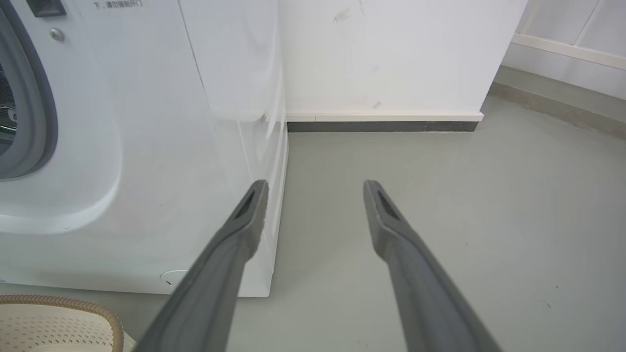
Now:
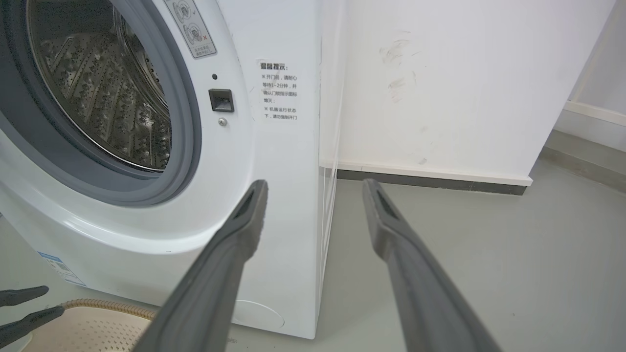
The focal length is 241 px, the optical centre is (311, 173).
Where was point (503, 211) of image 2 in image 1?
[456, 149]
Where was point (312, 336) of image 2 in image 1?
[266, 294]
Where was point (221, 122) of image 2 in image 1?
[54, 35]
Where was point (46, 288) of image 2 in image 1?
out of view
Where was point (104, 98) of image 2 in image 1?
out of view
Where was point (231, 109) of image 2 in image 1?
[59, 12]
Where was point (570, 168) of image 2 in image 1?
[517, 103]
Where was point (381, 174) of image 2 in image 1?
[336, 122]
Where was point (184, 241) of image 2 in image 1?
[81, 214]
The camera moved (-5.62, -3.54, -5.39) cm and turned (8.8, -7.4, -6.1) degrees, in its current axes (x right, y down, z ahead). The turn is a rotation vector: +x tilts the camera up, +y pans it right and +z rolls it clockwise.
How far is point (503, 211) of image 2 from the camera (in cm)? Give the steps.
In image 1: (456, 149)
Lens distortion: small
With the camera's turn undone = (456, 149) rotated by (-8.8, 7.4, 6.1) degrees = (502, 204)
Parallax in y = 204 - 211 = -7 px, too small to triangulate
Estimated depth ≈ 78.7 cm
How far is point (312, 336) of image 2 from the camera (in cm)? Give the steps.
In image 1: (266, 294)
Lens distortion: small
With the camera's turn undone = (266, 294) rotated by (-8.8, 7.4, 6.1) degrees = (279, 337)
Parallax in x = 279 - 312 = -33 px
Pixels from centre = 279 - 311 = -32 px
Depth = (focal length · move right - pixels from centre · move ahead) / parallax = (241 · (-5.62) - (-32) · (-5.39)) / (-33) = (-1354.42 - 172.48) / (-33) = -1526.9 / (-33) = 46.3 cm
